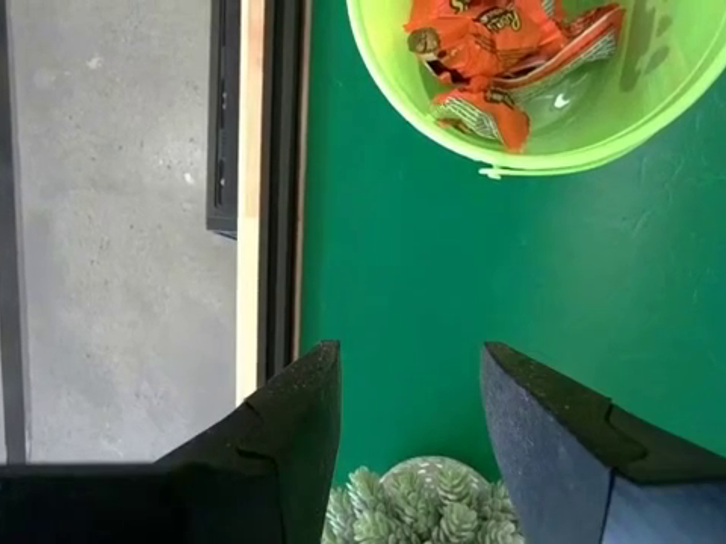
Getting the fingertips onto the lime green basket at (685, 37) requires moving 12 centimeters to the right, 8 centimeters up and 13 centimeters forward.
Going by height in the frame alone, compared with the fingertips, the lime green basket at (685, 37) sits higher.
